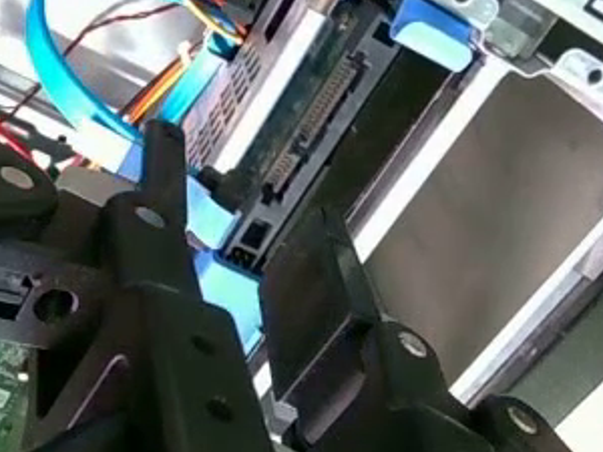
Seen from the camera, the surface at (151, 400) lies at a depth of 3.2 inches.
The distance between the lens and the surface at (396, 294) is 11.8 inches.
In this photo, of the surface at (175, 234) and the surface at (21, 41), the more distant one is the surface at (21, 41).
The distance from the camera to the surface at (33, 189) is 4.1 inches.
